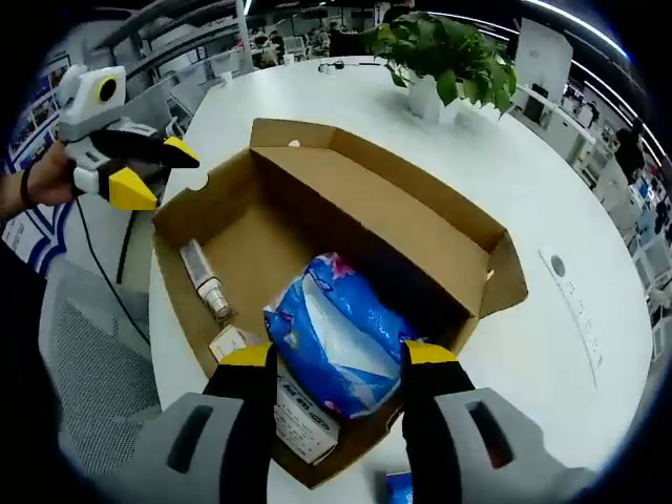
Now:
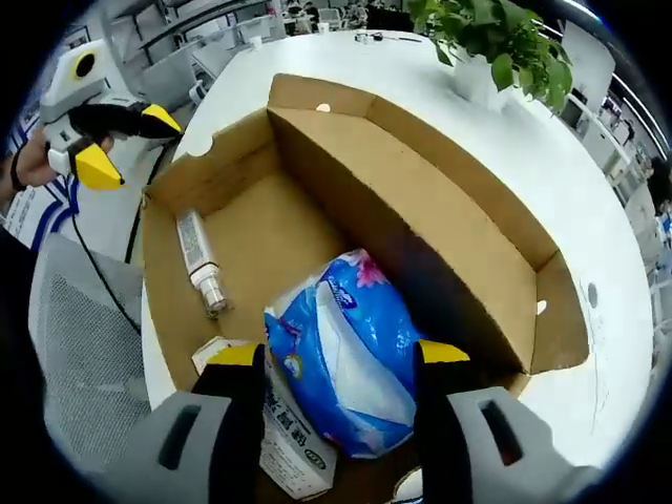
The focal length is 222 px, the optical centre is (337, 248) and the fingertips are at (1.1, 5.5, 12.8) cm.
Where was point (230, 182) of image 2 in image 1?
[223, 210]
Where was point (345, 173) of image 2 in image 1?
[315, 195]
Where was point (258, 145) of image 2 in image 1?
[245, 178]
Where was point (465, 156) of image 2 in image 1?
[413, 170]
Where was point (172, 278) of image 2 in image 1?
[183, 292]
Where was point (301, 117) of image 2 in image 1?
[277, 153]
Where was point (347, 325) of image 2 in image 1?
[329, 303]
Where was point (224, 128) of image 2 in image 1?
[216, 166]
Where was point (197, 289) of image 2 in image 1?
[205, 300]
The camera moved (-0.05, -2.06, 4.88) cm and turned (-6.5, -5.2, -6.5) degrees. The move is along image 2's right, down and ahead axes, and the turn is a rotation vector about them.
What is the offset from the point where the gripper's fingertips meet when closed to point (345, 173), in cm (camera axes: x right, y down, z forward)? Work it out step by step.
Same point in image 1: (315, 195)
Lens distortion: small
Corrected for the turn = (315, 195) rotated by (6.5, 5.2, 6.5) degrees = (343, 167)
Parallax in y = 167 − 173 = -6 px, too small to triangulate
Depth by eye ≈ 13.6 cm
Right of the camera ≈ 0.6 cm
Down from the camera ≈ -4.8 cm
From the fingertips = (right, down, depth) − fingertips = (0.6, -4.8, 13.6) − (1.1, 5.5, 12.8) = (-0.5, -10.3, 0.8) cm
Between the fingers? no
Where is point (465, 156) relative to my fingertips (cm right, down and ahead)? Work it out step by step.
Same point in image 1: (413, 170)
Lens distortion: too large to triangulate
Depth by eye ≈ 19.9 cm
Right of the camera ≈ 14.2 cm
Down from the camera ≈ -10.0 cm
From the fingertips = (right, down, depth) − fingertips = (14.2, -10.0, 19.9) − (1.1, 5.5, 12.8) = (13.1, -15.5, 7.1) cm
Between the fingers? no
